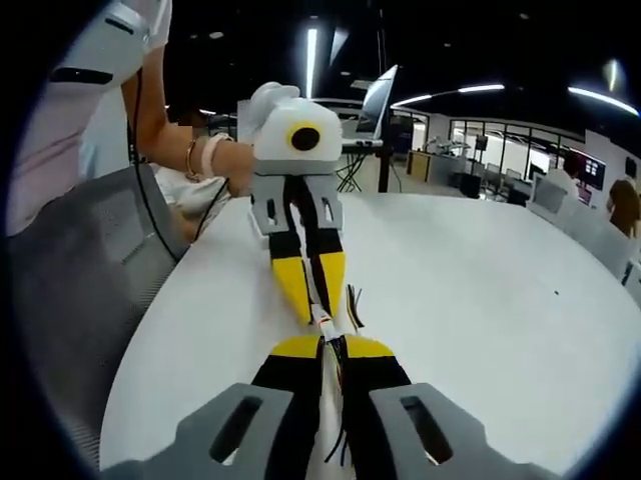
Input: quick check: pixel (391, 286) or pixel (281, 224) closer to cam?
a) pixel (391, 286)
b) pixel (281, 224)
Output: b)
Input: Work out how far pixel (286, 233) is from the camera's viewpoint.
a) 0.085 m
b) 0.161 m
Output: b)
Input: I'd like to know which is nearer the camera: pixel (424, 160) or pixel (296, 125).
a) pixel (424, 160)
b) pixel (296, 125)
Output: b)
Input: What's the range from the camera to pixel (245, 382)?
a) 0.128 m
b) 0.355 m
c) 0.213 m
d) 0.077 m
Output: a)
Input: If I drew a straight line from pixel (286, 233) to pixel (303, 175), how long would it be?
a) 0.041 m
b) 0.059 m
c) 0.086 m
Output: b)
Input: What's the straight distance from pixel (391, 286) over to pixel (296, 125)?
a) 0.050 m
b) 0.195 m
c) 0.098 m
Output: b)
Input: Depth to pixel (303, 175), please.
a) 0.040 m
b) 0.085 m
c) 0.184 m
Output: c)
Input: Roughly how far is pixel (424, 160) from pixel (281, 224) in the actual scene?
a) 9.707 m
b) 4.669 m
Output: b)
